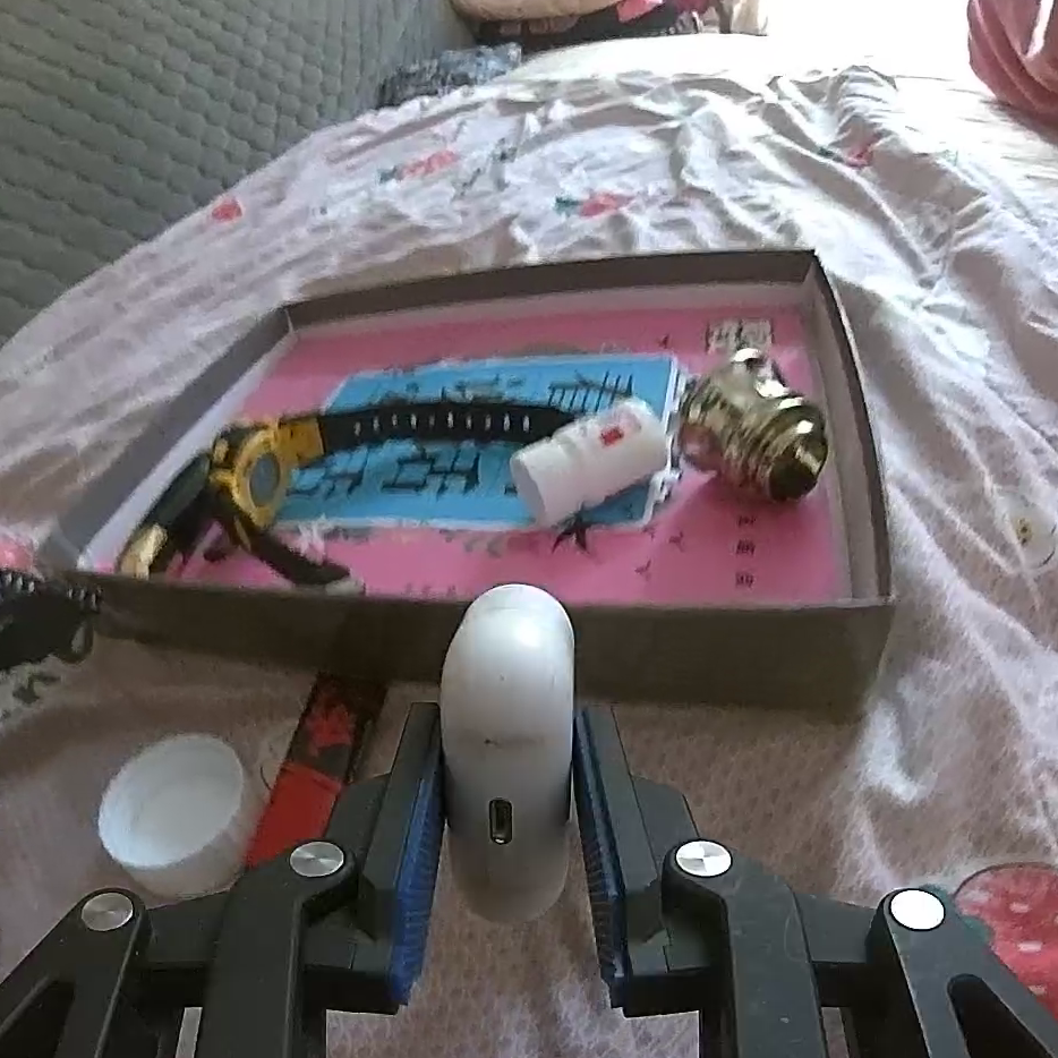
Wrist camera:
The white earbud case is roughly 0.02 metres across.
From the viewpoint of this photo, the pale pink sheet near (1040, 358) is 0.24 metres away.
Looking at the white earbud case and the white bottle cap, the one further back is the white bottle cap.
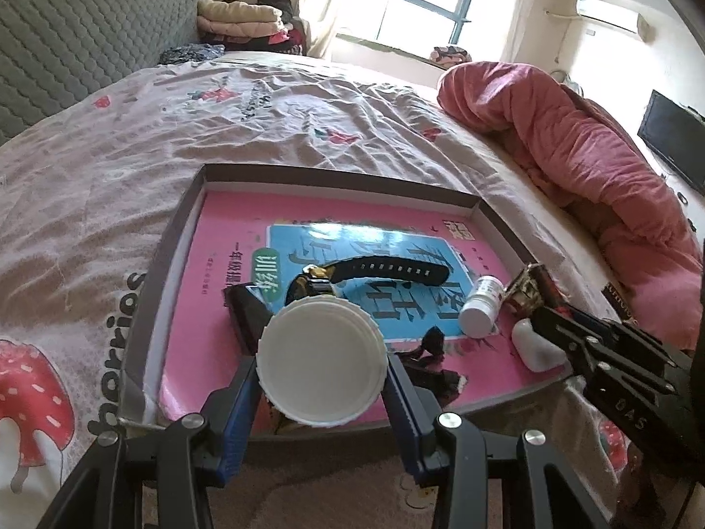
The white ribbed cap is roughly 0.05 metres across.
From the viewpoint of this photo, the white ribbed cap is 0.11 metres away.
